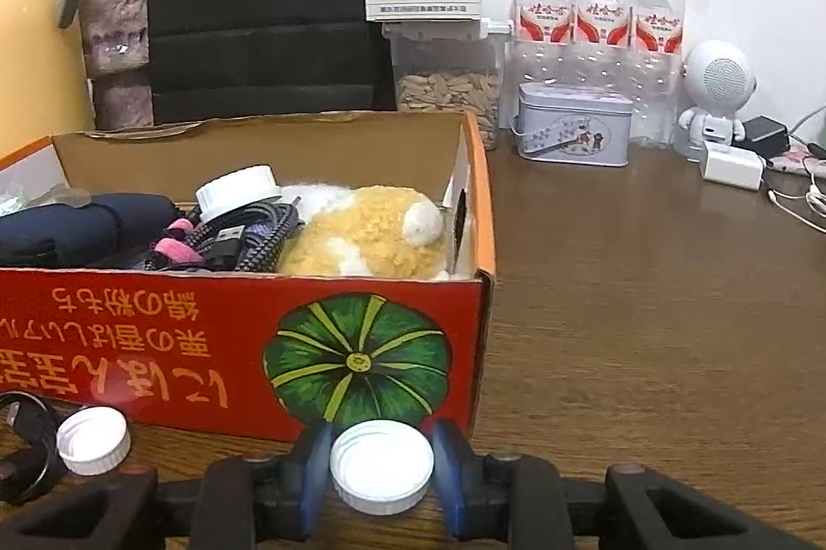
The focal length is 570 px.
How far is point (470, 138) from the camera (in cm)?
29.8
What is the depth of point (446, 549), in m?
0.159
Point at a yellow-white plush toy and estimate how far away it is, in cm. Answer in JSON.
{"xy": [375, 230], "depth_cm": 23.2}
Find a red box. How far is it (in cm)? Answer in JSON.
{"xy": [227, 354], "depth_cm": 17.7}
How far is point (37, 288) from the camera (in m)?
0.171
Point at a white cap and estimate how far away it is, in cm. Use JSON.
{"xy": [244, 185], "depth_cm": 24.9}
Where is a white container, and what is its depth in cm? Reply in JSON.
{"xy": [564, 124], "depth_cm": 47.5}
